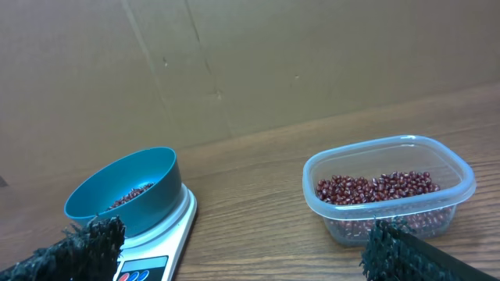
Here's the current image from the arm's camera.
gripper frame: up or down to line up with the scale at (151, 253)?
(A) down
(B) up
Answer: A
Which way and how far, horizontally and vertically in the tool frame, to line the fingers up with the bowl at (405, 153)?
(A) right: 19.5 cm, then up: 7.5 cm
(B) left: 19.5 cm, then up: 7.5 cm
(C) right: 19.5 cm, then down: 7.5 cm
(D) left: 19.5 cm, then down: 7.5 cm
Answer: C
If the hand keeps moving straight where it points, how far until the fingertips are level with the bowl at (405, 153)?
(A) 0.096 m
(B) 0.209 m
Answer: B
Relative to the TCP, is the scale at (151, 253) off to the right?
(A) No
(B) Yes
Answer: A
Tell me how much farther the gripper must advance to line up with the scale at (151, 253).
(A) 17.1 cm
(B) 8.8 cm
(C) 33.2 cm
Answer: A
